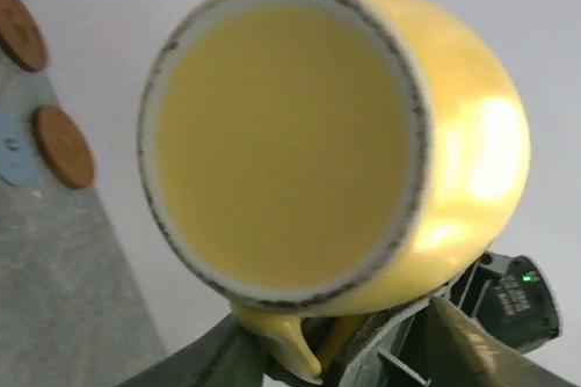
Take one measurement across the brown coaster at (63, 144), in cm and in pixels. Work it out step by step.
Real span ≈ 10.4 cm
Edges: (43, 107), (83, 186)
Span in the image = √((83 − 43)² + (186 − 107)²) = 89 px
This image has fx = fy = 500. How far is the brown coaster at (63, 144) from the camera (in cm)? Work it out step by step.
Distance = focal length × real span ÷ span in the image = 500 × 10.4 ÷ 89 = 58.4 cm
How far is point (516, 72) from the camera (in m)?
0.741
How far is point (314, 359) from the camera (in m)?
0.136
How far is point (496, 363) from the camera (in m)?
0.092
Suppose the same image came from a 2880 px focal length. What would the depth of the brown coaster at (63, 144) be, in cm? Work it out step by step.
Distance = focal length × real span ÷ span in the image = 2880 × 10.4 ÷ 89 = 336.5 cm
